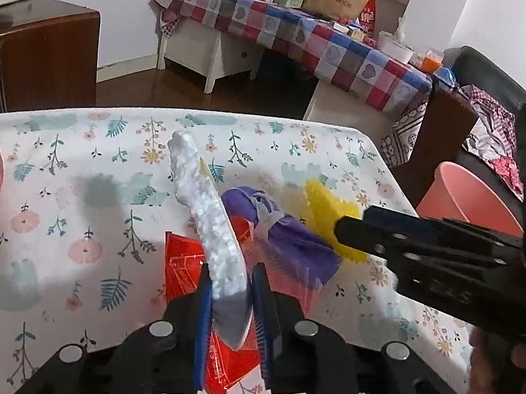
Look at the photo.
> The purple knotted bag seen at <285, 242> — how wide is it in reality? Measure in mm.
31 mm.
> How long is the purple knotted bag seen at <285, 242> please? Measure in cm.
10.1 cm.
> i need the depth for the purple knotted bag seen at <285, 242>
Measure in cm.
20.8 cm.
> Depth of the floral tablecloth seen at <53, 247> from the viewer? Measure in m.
0.172 m.
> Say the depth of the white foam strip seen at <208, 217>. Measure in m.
0.118 m.
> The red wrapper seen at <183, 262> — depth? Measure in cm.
14.8 cm.
